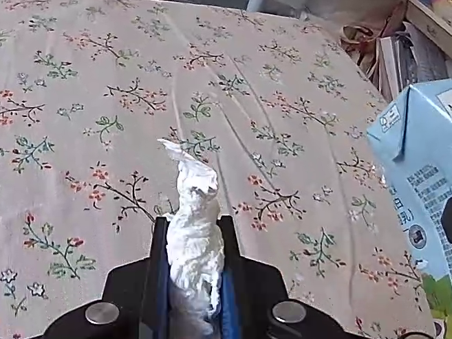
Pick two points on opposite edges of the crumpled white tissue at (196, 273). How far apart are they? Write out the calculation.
Real span ≈ 1.3 cm
Endpoints: (169, 275), (222, 272)
Span in the image = sqrt((222 - 169)^2 + (275 - 272)^2) = 53 px
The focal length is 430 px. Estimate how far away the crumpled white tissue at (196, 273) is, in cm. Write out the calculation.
Depth = focal length * real span / span in the image = 430 * 1.3 / 53 = 10.5 cm
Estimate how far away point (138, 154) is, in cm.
31.4
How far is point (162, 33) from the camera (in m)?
0.47
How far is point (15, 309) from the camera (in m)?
0.19
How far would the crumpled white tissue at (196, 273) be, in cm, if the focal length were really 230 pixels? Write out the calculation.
Depth = focal length * real span / span in the image = 230 * 1.3 / 53 = 5.6 cm
